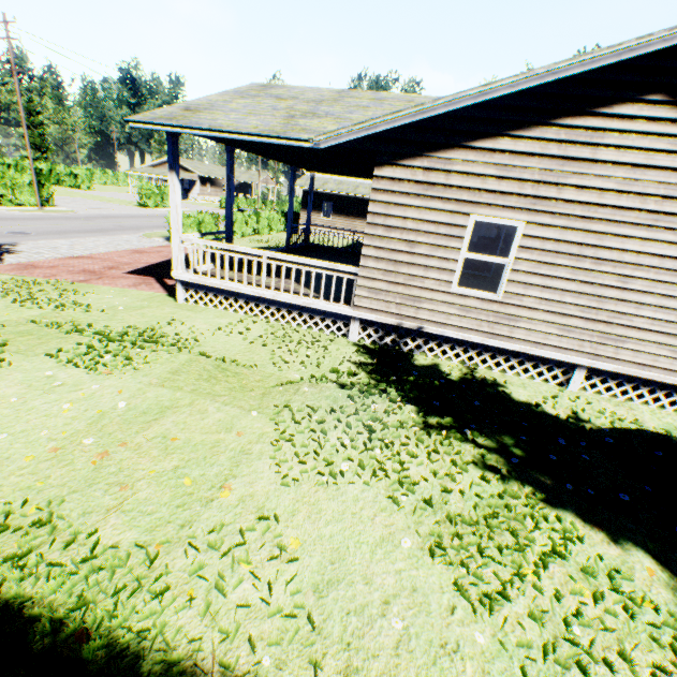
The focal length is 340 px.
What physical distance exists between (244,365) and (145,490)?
3.18 metres

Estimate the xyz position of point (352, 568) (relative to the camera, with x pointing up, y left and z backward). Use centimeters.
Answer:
(-178, -11, -266)

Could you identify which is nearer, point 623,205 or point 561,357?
point 623,205

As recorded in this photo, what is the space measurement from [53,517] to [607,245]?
8865 millimetres

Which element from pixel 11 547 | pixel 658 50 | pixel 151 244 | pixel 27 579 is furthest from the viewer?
pixel 151 244

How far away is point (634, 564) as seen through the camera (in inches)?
117

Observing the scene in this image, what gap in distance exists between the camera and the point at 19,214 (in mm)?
24177

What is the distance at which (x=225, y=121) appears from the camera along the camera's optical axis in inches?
299

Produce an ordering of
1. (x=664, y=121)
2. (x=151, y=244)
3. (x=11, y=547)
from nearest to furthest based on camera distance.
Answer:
(x=11, y=547) → (x=664, y=121) → (x=151, y=244)

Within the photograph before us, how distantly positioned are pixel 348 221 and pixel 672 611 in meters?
32.2

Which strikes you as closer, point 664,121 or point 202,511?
point 202,511

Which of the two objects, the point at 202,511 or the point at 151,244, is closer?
the point at 202,511

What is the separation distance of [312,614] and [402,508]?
123 cm

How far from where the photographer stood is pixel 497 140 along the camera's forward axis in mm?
6395

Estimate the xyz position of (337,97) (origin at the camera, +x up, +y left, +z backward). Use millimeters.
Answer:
(7198, 26, -10244)

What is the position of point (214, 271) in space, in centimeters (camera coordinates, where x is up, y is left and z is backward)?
(199, 372, -1026)

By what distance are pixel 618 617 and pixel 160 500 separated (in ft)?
12.3

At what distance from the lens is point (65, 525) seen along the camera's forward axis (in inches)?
107

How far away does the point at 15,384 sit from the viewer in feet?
14.8

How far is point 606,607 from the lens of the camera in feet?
8.40

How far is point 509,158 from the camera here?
6441mm

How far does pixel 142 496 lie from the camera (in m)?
3.07

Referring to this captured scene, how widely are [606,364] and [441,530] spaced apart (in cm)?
635
